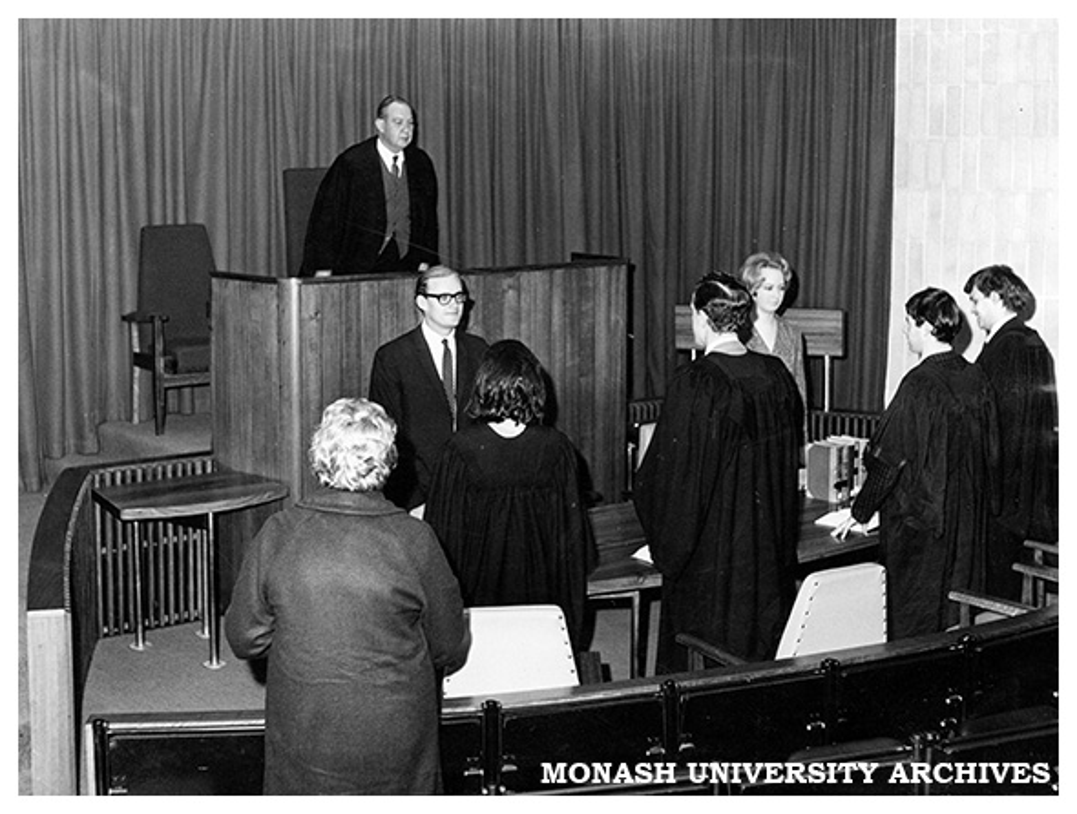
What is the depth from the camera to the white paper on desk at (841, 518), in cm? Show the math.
Opposite edges: (817, 518), (879, 525)
Physical span parallel to the image plane: about 22.6 cm
Span in pixels = sqrt((879 - 817)^2 + (525 - 518)^2) = 62 px
Focal length: about 1680 px
Distance from the camera = focal length * physical span / span in pixels = 1680 * 22.6 / 62 = 612.4 cm
